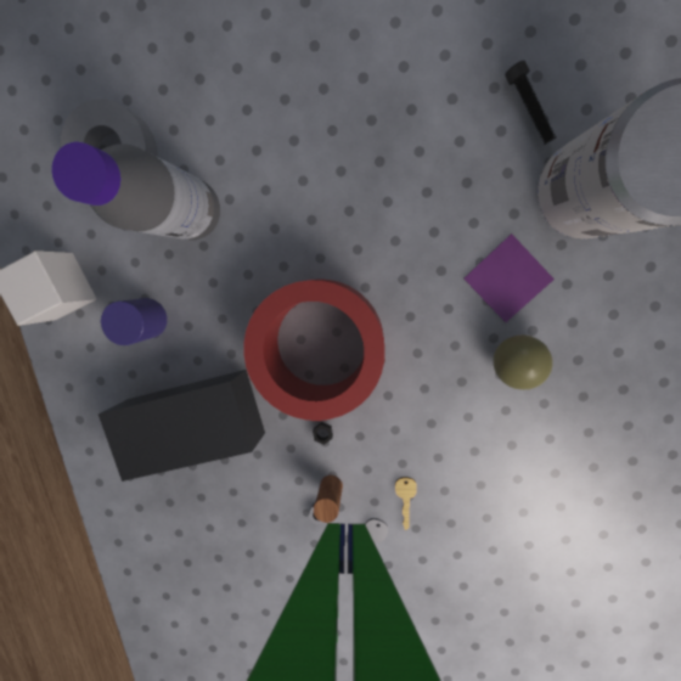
How much more forward travel do the fingers need to be level with the roll of tape near (x=290, y=384)? 21.0 cm
how far is the hand from the key near (x=406, y=494) at the finger tips 26.4 cm
Q: lateral offset of the bottle from the end effector's fingertips. left by 12.3 cm
How far do I need to slide sideways to line up with the tile near (x=508, y=277)? right by 12.8 cm
How far do the arm's fingertips sit from the cylinder near (x=328, y=499)? 22.4 cm
how far till the fingertips are even with the nut near (x=322, y=439) 22.3 cm
Does the end effector need a leftward or rightward shift to align with the block near (x=184, y=426)? left
